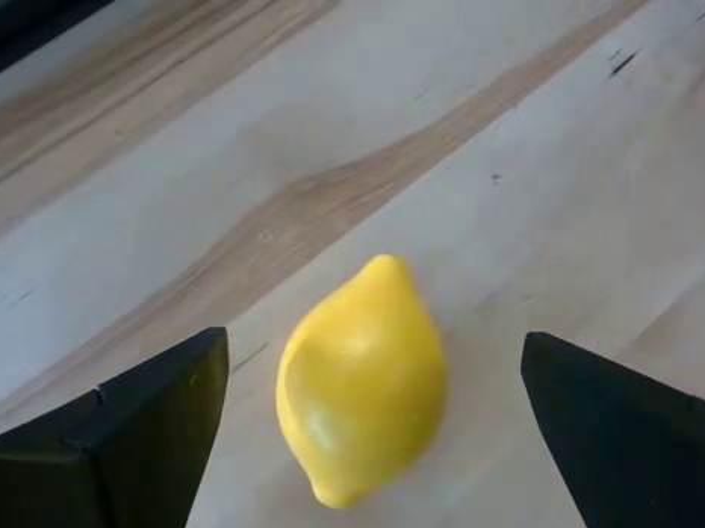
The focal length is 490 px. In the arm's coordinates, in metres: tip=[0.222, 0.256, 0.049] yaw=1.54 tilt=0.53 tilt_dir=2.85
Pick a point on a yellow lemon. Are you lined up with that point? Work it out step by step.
Yellow lemon: at (360, 377)
Going straight down, the gripper lands at: (375, 361)
Error right in the image ≈ -0.004 m
Error up in the image ≈ -0.004 m
Image right, in the arm's axes = (cos(yaw), sin(yaw)) = (cos(1.54), sin(1.54)) = (0.031, 1.000)
Image up, in the arm's axes = (-sin(yaw), cos(yaw)) = (-1.000, 0.031)
Move = error right × image right + error up × image up = -0.004 × (0.031, 1.000) + (-0.004) × (-1.000, 0.031) = (0.004, -0.004) m
Target = tip + move = (0.222, 0.256) + (0.004, -0.004) = (0.226, 0.252) m
Length of the move = √(0.004² + (-0.004)²) = 0.006 m
Lined up (within 0.02 m)? 0.006 < 0.02, so yes
